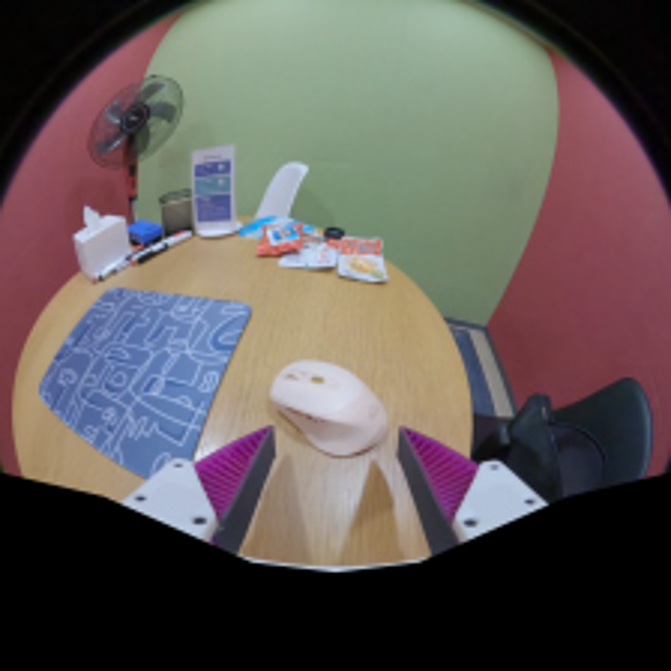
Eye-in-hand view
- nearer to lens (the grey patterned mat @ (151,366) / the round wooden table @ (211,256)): the grey patterned mat
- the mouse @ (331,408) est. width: 65 millimetres
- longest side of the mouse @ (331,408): 102 millimetres
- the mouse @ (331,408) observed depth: 203 millimetres
